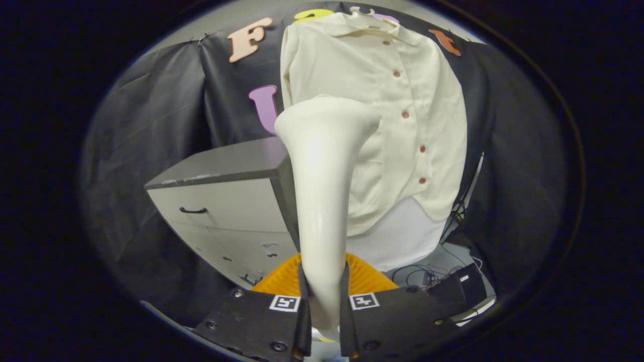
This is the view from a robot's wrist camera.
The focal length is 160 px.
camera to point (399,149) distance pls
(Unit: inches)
~11.0 inches

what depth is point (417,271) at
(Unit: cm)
~96.3 centimeters

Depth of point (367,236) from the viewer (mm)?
~380 millimeters

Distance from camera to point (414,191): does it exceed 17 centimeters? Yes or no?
yes

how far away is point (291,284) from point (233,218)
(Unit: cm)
~28.8 centimeters

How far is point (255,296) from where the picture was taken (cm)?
~6.1 centimeters

